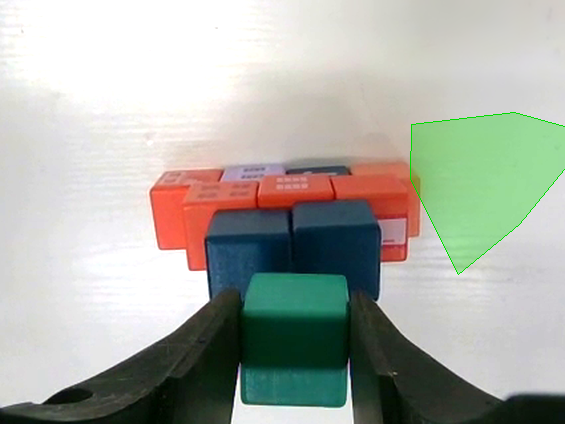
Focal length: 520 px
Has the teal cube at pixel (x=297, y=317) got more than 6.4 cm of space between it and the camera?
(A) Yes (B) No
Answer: A
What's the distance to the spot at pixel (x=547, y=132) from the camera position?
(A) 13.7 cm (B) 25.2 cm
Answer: B
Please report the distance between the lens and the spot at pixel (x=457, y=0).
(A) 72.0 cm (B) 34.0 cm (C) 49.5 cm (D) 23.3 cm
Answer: D
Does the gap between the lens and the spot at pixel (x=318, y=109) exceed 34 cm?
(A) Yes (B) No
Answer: B
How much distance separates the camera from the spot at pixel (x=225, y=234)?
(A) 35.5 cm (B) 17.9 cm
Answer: B
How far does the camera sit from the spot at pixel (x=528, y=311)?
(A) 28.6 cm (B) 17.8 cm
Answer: A
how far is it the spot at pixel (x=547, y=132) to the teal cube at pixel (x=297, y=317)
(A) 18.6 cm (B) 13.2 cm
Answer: A
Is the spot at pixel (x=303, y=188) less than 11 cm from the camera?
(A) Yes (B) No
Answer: B
